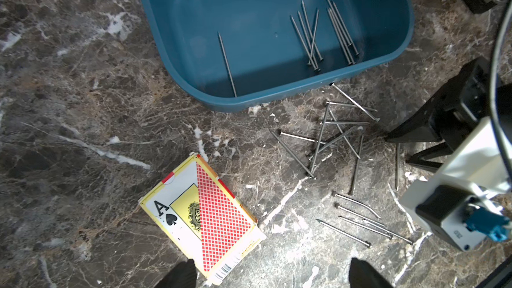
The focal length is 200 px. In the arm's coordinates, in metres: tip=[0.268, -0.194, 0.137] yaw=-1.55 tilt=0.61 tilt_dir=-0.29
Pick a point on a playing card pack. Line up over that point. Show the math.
Playing card pack: pixel (201, 215)
Spot straight below the gripper: (251, 224)
Error right in the picture: about -0.048 m
Error up in the picture: about 0.010 m
Picture right, in the arm's axes = (cos(yaw), sin(yaw)) = (cos(-1.55), sin(-1.55)) = (0.021, -1.000)
Picture up, in the arm's axes = (-sin(yaw), cos(yaw)) = (1.000, 0.021)
Move = error right * picture right + error up * picture up = -0.048 * (0.021, -1.000) + 0.010 * (1.000, 0.021) = (0.009, 0.048) m
Goal = tip + move = (0.268, -0.194) + (0.009, 0.048) = (0.277, -0.146) m
Length of the move = sqrt(0.009^2 + 0.048^2) = 0.049 m
Lined up to begin with (within 0.02 m)? 0.049 >= 0.02, so no
